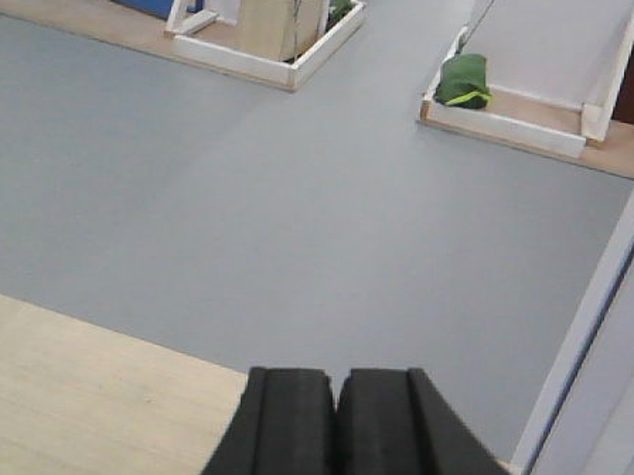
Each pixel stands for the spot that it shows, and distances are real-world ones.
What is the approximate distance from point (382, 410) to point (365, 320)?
5.302 ft

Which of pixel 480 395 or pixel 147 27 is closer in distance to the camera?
pixel 480 395

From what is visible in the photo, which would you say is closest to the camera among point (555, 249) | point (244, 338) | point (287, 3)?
point (244, 338)

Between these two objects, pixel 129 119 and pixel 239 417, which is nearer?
pixel 239 417

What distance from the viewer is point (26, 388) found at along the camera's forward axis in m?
1.351

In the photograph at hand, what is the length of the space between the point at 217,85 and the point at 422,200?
1010 mm

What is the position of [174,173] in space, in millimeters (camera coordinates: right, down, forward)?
(-438, -198, 2141)

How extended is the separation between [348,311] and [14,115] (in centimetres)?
134.7

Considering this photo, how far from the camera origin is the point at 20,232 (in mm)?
1784

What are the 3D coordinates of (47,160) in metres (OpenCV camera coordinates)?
(-0.803, -0.230, 2.096)

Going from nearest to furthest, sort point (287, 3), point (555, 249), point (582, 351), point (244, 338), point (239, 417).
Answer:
point (239, 417) < point (582, 351) < point (244, 338) < point (555, 249) < point (287, 3)

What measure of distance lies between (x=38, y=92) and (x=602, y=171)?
6.848 feet

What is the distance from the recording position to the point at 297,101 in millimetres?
2744

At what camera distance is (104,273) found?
5.550 feet

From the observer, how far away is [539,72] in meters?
3.113

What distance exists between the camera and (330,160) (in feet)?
7.786

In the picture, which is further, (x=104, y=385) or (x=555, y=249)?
(x=555, y=249)

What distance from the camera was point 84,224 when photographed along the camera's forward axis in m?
1.851

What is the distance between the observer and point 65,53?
9.158 feet

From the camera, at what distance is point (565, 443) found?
0.528 meters

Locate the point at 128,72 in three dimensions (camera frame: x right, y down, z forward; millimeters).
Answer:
(-734, -641, 2720)

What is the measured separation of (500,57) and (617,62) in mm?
507

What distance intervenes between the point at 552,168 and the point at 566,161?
0.329ft
